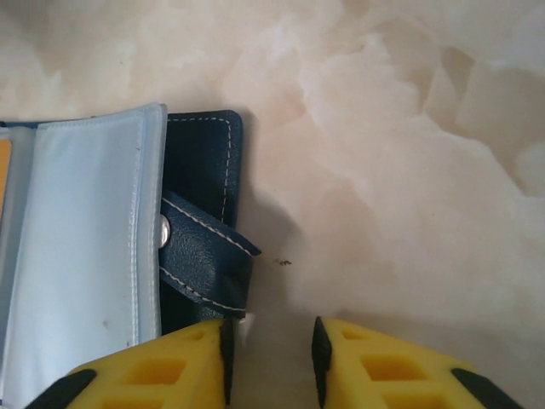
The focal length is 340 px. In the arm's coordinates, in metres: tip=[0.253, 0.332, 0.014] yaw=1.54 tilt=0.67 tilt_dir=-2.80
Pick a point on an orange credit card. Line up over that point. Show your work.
Orange credit card: at (4, 144)
Where the gripper would land: (279, 331)
Error right in the image ≈ -0.096 m
Error up in the image ≈ 0.062 m
Image right, in the arm's axes = (cos(yaw), sin(yaw)) = (cos(1.54), sin(1.54)) = (0.031, 1.000)
Image up, in the arm's axes = (-sin(yaw), cos(yaw)) = (-1.000, 0.031)
Move = error right × image right + error up × image up = -0.096 × (0.031, 1.000) + 0.062 × (-1.000, 0.031) = (-0.065, -0.094) m
Goal = tip + move = (0.253, 0.332) + (-0.065, -0.094) = (0.188, 0.238) m
Distance to move = √((-0.065)² + (-0.094)²) = 0.114 m
Lined up to begin with (within 0.02 m)? 0.114 ≥ 0.02, so no
